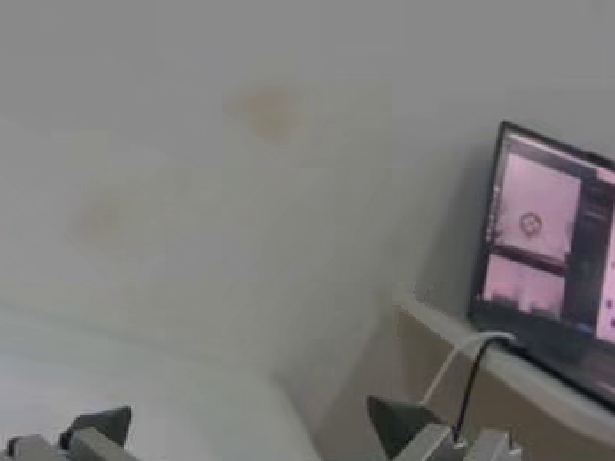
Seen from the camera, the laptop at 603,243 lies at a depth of 0.782 m.
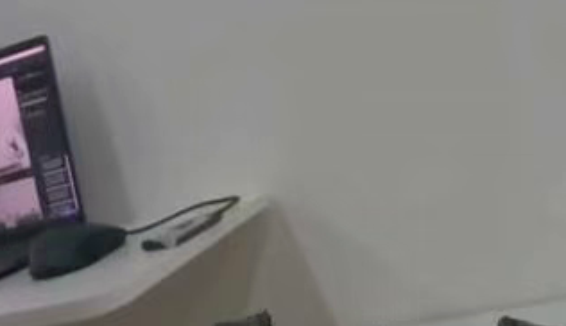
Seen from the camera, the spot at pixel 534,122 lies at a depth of 0.648 m.
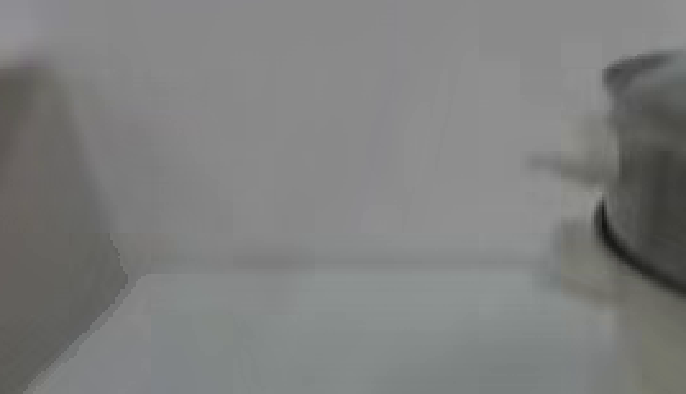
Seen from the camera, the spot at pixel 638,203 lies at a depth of 0.348 m.
